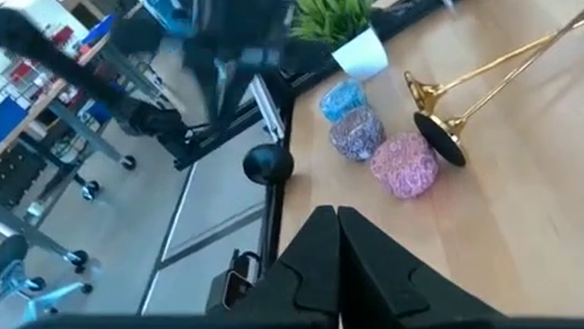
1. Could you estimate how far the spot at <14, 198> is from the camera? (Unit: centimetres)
The spot at <14, 198> sits about 373.2 centimetres away.
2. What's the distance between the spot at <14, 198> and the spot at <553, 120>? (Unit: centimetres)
They're about 425.0 centimetres apart.
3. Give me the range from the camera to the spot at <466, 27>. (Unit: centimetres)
Looks like 57.2 centimetres.
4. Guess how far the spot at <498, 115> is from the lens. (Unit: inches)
Approximately 16.8 inches.
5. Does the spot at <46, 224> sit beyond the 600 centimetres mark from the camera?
nope
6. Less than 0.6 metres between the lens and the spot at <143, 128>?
nope
